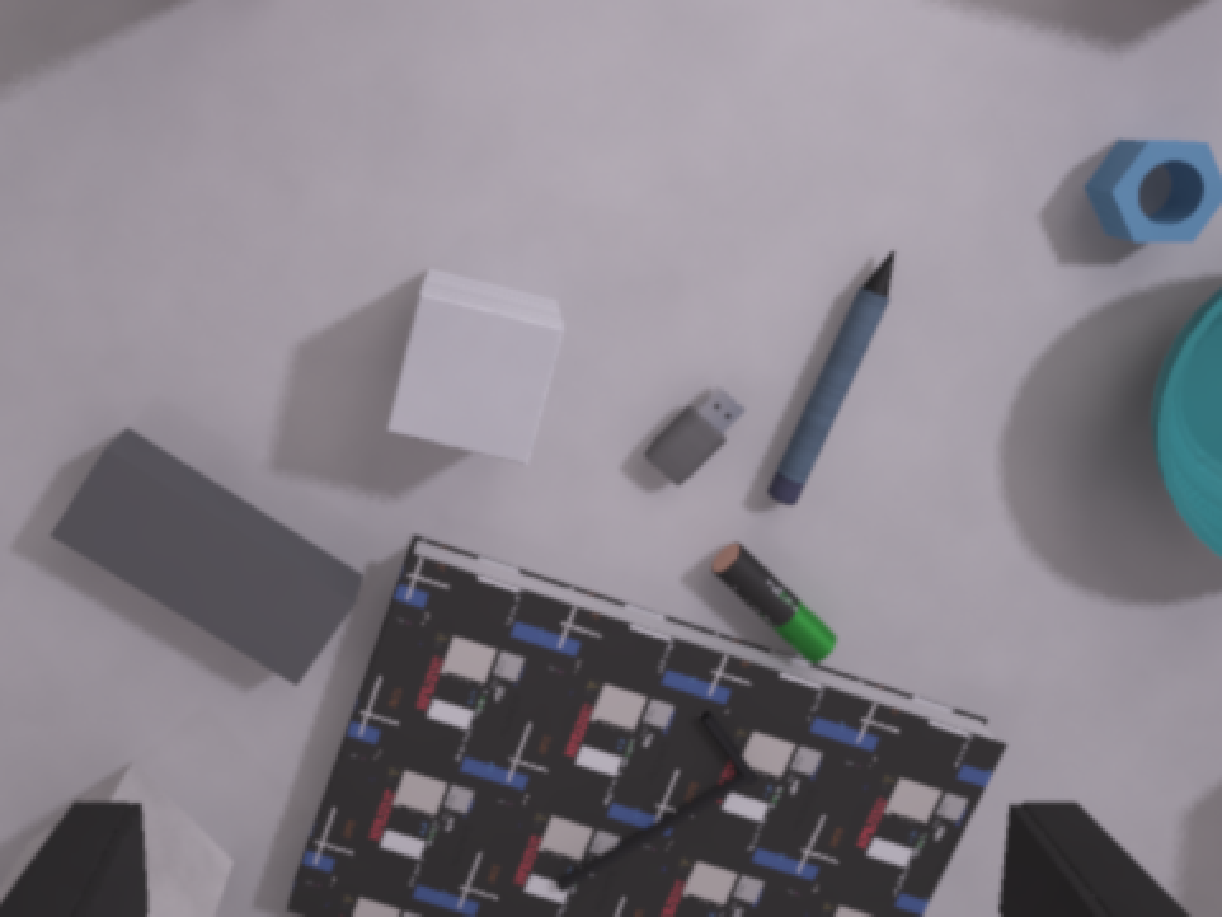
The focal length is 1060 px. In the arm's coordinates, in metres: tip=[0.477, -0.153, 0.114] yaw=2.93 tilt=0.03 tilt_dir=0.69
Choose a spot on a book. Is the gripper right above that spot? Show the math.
Book: at (611, 740)
Going straight down, the gripper lands at: (527, 365)
Gap right in the picture ≈ 0.032 m
Gap up in the picture ≈ -0.148 m
Picture right, in the arm's axes = (cos(yaw), sin(yaw)) = (cos(2.93), sin(2.93)) = (-0.978, 0.210)
Picture up, in the arm's axes = (-sin(yaw), cos(yaw)) = (-0.210, -0.978)
Move = gap right × picture right + gap up × picture up = 0.032 × (-0.978, 0.210) + (-0.148) × (-0.210, -0.978) = (0.000, 0.151) m
Goal = tip + move = (0.477, -0.153) + (0.000, 0.151) = (0.477, -0.002) m
Distance to move = √(0.000² + 0.151²) = 0.151 m
Lined up (within 0.02 m)? 0.151 ≥ 0.02, so no
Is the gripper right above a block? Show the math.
Block: at (476, 367)
Going straight down, the gripper lands at: (527, 365)
Gap right in the picture ≈ -0.016 m
Gap up in the picture ≈ -0.001 m
Picture right, in the arm's axes = (cos(yaw), sin(yaw)) = (cos(2.93), sin(2.93)) = (-0.978, 0.210)
Picture up, in the arm's axes = (-sin(yaw), cos(yaw)) = (-0.210, -0.978)
Move = gap right × picture right + gap up × picture up = -0.016 × (-0.978, 0.210) + (-0.001) × (-0.210, -0.978) = (0.016, -0.002) m
Goal = tip + move = (0.477, -0.153) + (0.016, -0.002) = (0.493, -0.155) m
Distance to move = √(0.016² + (-0.002)²) = 0.016 m
Lined up (within 0.02 m)? 0.016 < 0.02, so yes
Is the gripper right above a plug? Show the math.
Plug: at (694, 435)
Going straight down, the gripper lands at: (527, 365)
Gap right in the picture ≈ 0.059 m
Gap up in the picture ≈ -0.034 m
Picture right, in the arm's axes = (cos(yaw), sin(yaw)) = (cos(2.93), sin(2.93)) = (-0.978, 0.210)
Picture up, in the arm's axes = (-sin(yaw), cos(yaw)) = (-0.210, -0.978)
Move = gap right × picture right + gap up × picture up = 0.059 × (-0.978, 0.210) + (-0.034) × (-0.210, -0.978) = (-0.051, 0.046) m
Goal = tip + move = (0.477, -0.153) + (-0.051, 0.046) = (0.426, -0.107) m
Distance to move = √((-0.051)² + 0.046²) = 0.069 m
Lined up (within 0.02 m)? 0.069 ≥ 0.02, so no
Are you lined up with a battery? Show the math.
Battery: at (773, 603)
Going straight down, the gripper lands at: (527, 365)
Gap right in the picture ≈ 0.088 m
Gap up in the picture ≈ -0.095 m
Picture right, in the arm's axes = (cos(yaw), sin(yaw)) = (cos(2.93), sin(2.93)) = (-0.978, 0.210)
Picture up, in the arm's axes = (-sin(yaw), cos(yaw)) = (-0.210, -0.978)
Move = gap right × picture right + gap up × picture up = 0.088 × (-0.978, 0.210) + (-0.095) × (-0.210, -0.978) = (-0.066, 0.111) m
Goal = tip + move = (0.477, -0.153) + (-0.066, 0.111) = (0.411, -0.042) m
Distance to move = √((-0.066)² + 0.111²) = 0.129 m
Lined up (within 0.02 m)? 0.129 ≥ 0.02, so no
